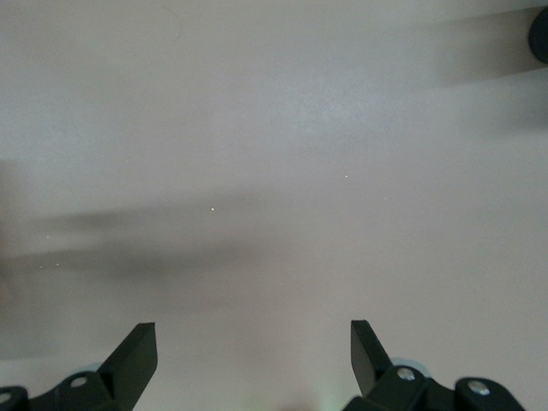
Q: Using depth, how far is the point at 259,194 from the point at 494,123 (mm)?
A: 429
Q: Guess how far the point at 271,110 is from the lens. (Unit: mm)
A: 570
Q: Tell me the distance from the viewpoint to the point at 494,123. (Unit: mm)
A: 570
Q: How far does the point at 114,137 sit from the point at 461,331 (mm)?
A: 745
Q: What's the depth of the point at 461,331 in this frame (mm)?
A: 641
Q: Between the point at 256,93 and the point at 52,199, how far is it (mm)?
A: 416
